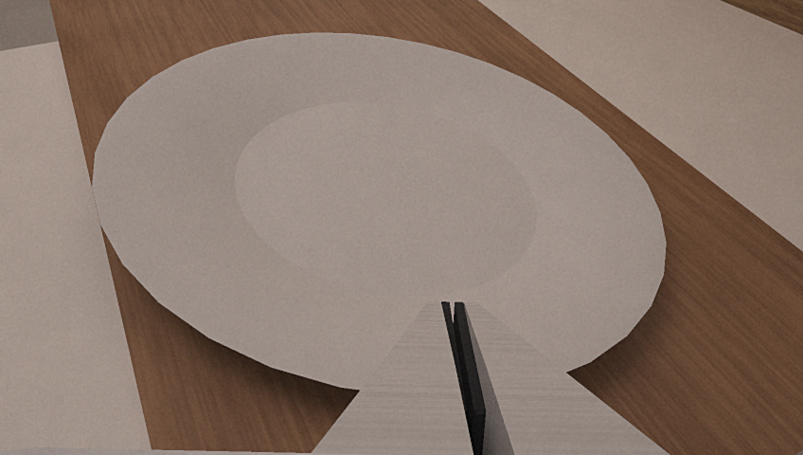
According to the camera on the gripper, do we move up or down to point at the spot at pixel (608,73)?
a) down
b) up
b

According to the camera on the gripper, do we move up or down to point at the spot at pixel (723,430)?
a) down
b) up
a

Is 29 centimeters more than the distance from the fingertips to the plate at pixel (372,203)?
a) Yes
b) No
a

Measured only along the gripper's pointing direction, how far away from the fingertips is the spot at pixel (608,73)?
a) 28.9 centimeters
b) 15.1 centimeters
a

how far ahead of the gripper tips is the spot at pixel (643,226) along its axis
a) 12.0 centimeters
b) 20.3 centimeters
a

